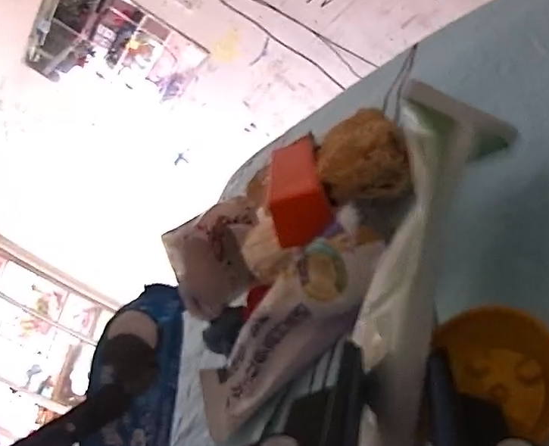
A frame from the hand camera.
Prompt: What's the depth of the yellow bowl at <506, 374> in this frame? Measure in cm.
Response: 10.1cm

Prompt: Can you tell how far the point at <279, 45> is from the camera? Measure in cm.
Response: 165.2cm

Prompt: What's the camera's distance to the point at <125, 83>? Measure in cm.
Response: 193.8cm

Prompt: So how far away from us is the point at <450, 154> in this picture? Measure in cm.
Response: 12.3cm

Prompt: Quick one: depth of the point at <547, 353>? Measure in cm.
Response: 9.8cm

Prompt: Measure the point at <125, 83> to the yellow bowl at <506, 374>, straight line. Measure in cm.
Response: 208.3cm

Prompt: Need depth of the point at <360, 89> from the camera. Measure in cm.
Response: 32.3cm

